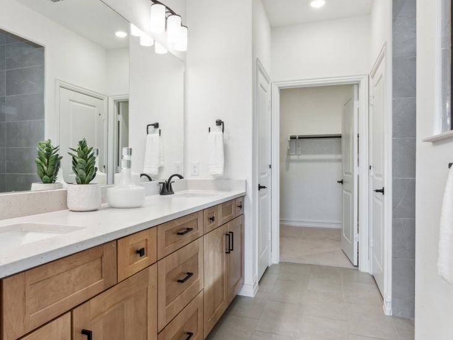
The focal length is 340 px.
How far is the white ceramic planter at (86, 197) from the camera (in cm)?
155.0
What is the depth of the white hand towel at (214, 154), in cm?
281.2
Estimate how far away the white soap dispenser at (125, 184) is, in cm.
171.0
